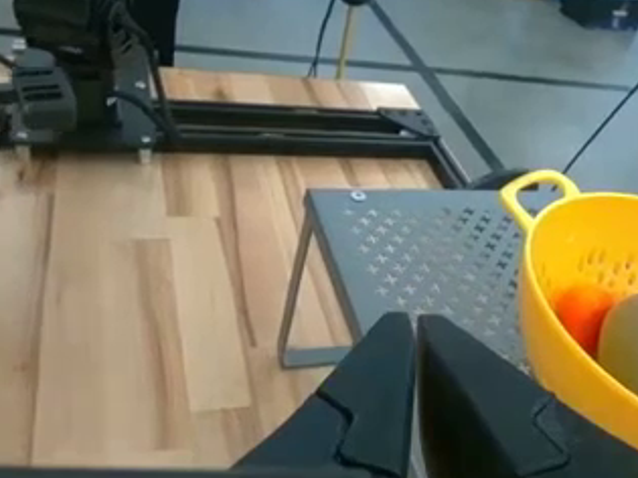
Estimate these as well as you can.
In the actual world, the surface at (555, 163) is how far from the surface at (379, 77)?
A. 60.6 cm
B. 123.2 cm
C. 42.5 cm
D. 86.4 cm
D.
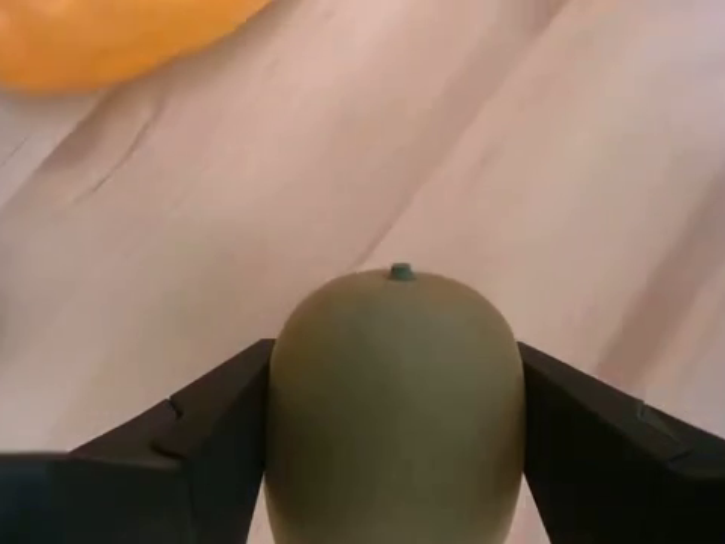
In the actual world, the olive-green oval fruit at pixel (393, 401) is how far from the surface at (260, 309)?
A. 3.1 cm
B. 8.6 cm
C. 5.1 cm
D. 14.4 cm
B.
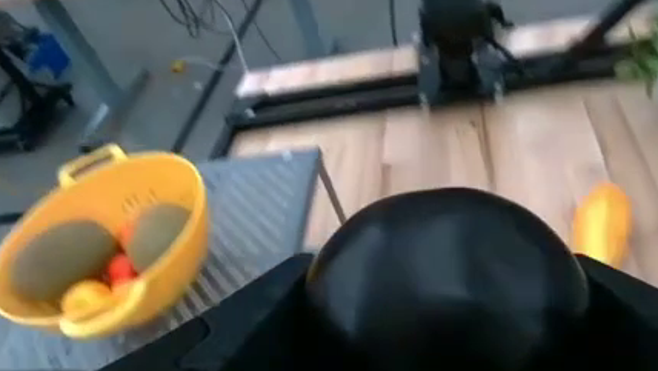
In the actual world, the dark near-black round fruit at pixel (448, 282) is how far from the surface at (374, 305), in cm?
1.1 cm
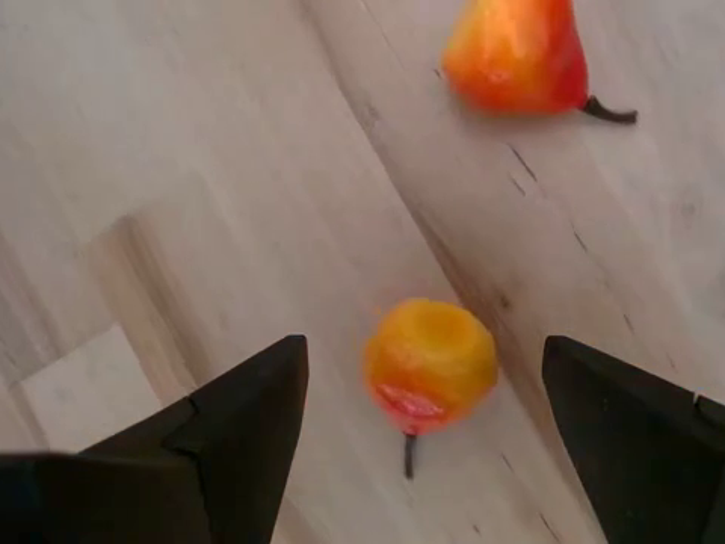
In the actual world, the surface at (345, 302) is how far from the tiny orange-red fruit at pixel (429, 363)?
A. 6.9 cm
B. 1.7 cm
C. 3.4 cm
C.
